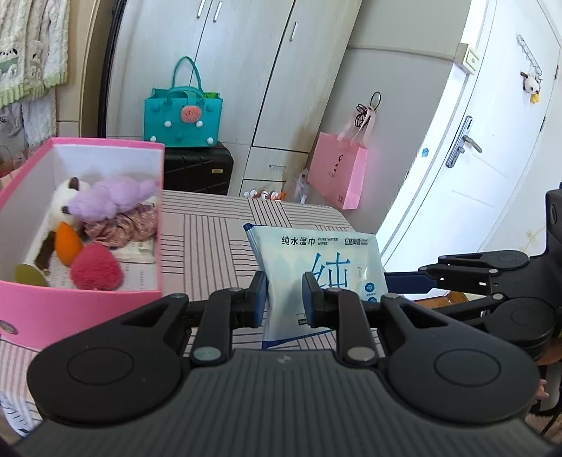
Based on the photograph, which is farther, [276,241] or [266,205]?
[266,205]

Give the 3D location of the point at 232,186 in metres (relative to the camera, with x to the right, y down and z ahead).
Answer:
(-0.267, -0.162, 1.362)

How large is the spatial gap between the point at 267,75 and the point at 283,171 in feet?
1.76

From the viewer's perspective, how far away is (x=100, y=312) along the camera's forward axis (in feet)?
0.49

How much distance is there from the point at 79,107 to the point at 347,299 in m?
1.34

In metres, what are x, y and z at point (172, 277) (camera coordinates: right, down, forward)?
(-0.142, 0.077, 0.309)

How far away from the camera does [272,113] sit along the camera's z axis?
119.7 cm

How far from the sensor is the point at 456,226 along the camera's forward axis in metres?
1.08

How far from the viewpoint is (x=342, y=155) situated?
1.07 meters

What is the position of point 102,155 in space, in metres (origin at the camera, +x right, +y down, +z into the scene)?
(-0.284, -0.096, 0.333)

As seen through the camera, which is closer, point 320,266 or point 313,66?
point 320,266

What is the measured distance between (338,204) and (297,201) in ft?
1.23

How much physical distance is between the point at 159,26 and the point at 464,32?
1119mm

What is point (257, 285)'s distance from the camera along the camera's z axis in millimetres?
127

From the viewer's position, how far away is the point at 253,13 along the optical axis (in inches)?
33.94

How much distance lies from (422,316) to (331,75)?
134.9 centimetres

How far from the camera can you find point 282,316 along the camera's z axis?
0.492ft

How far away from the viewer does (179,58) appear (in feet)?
2.85

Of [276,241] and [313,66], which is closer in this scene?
[276,241]

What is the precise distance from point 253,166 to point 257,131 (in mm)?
190

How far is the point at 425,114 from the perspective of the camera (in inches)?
29.64

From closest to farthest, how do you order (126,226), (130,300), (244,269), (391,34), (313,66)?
(130,300) < (126,226) < (244,269) < (391,34) < (313,66)

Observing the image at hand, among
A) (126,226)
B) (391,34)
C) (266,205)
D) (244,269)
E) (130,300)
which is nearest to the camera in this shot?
(130,300)
